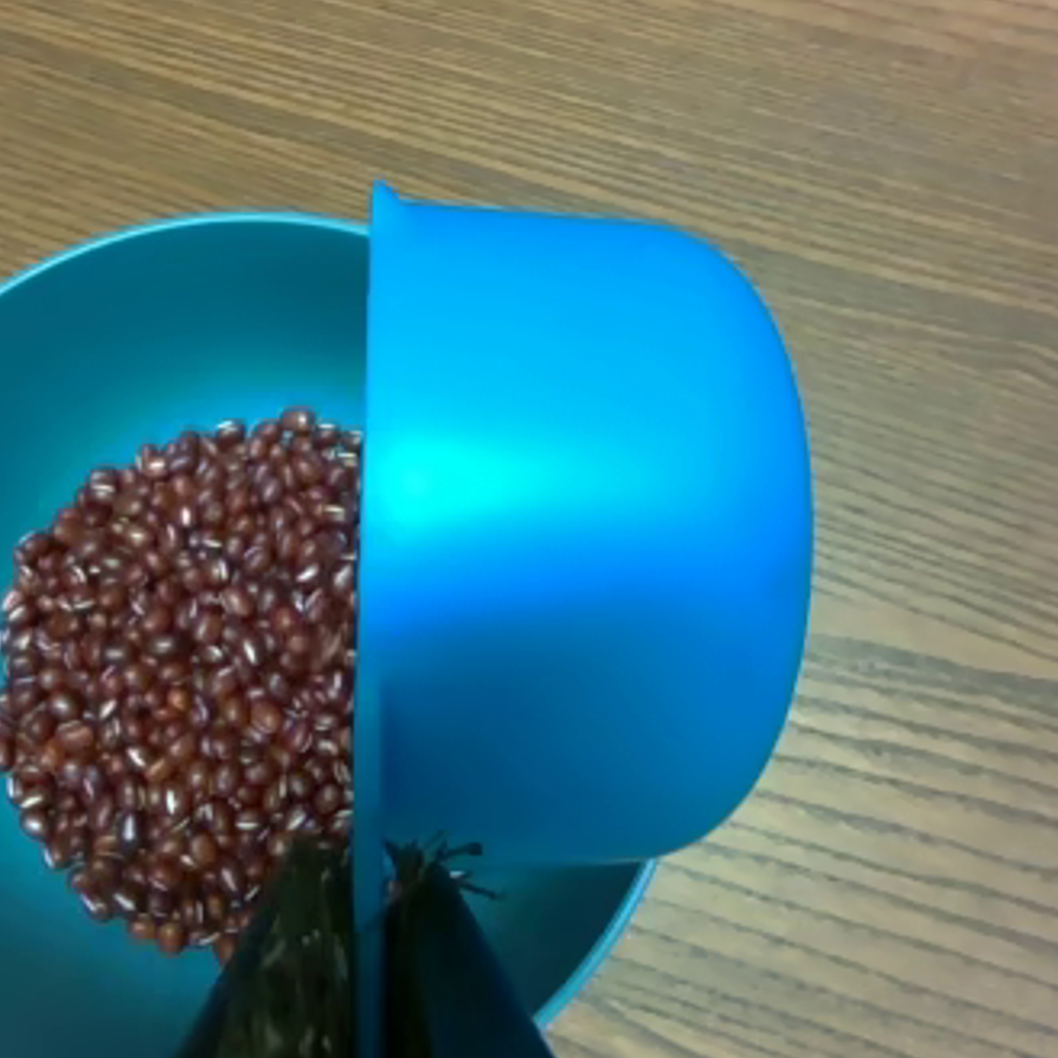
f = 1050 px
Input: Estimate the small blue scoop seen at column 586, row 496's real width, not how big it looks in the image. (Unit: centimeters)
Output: The true width of the small blue scoop seen at column 586, row 496 is 4.4cm.
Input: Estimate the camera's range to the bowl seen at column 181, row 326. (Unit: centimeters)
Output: The camera sees the bowl seen at column 181, row 326 at a depth of 22.8cm.
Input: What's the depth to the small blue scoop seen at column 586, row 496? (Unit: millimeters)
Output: The distance between the lens and the small blue scoop seen at column 586, row 496 is 97mm.
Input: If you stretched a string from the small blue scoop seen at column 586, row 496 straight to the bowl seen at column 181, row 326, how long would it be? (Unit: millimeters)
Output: The direct distance between the small blue scoop seen at column 586, row 496 and the bowl seen at column 181, row 326 works out to 152mm.
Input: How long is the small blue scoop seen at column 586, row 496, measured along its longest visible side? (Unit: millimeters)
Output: In the real world, the longest dimension of the small blue scoop seen at column 586, row 496 is about 70mm.
